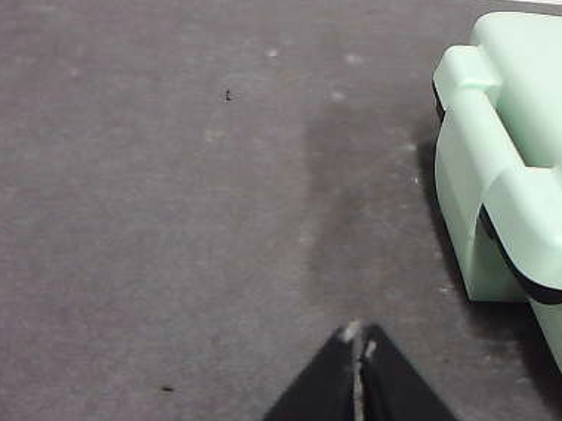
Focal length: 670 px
### What's the distance from my viewpoint to the surface at 74,307?
It's about 28.7 centimeters away.

### What's the distance from my viewpoint to the surface at 127,210?
It's about 34.3 centimeters away.

### What's the distance from my viewpoint to the surface at 450,28?
It's about 59.3 centimeters away.

